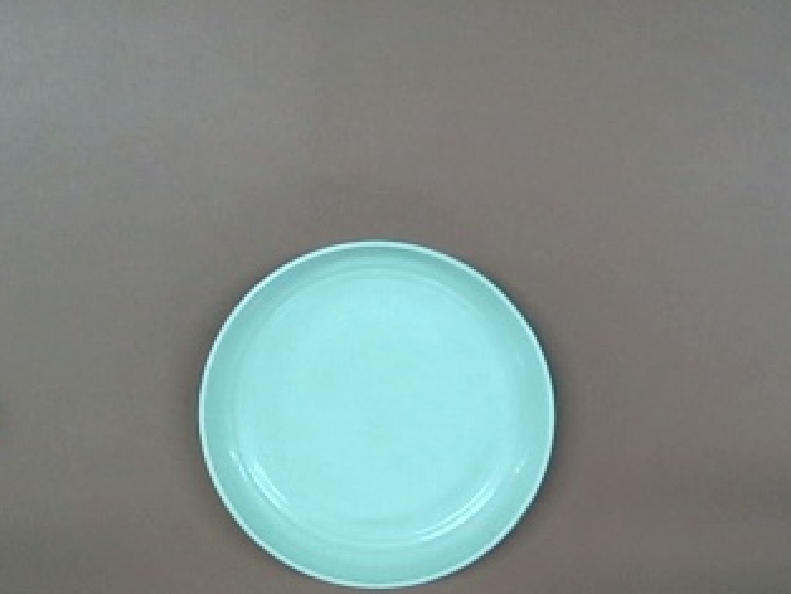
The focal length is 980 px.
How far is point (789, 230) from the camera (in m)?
0.561
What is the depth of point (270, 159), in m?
0.551
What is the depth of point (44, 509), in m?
0.574
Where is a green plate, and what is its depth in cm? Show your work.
Location: (376, 414)
Edge pixels: (197, 415), (555, 415)
Size in pixels = 555 - 197 = 358 px
Physical size ≈ 20.0 cm
Depth = focal length * physical size / size in pixels = 980 * 20.0 / 358 = 54.7 cm
